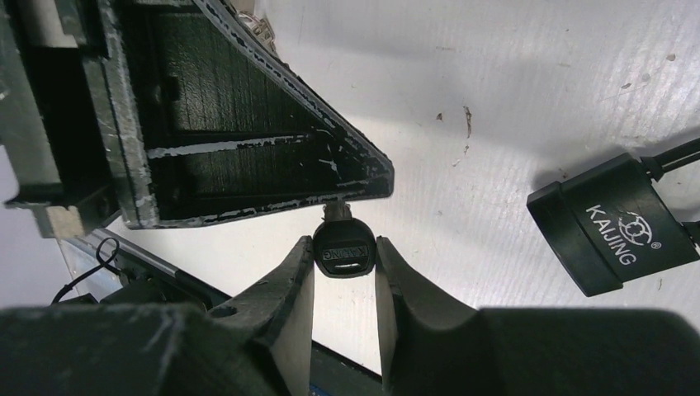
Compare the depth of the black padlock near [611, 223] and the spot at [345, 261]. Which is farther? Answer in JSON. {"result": "black padlock near [611, 223]"}
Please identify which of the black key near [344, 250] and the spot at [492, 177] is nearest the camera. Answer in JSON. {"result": "black key near [344, 250]"}
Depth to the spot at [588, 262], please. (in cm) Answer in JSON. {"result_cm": 16.4}
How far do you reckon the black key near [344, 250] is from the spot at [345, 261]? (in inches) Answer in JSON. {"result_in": 0.2}
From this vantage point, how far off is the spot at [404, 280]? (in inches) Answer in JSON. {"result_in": 3.7}
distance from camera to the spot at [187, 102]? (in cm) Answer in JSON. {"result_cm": 9.9}
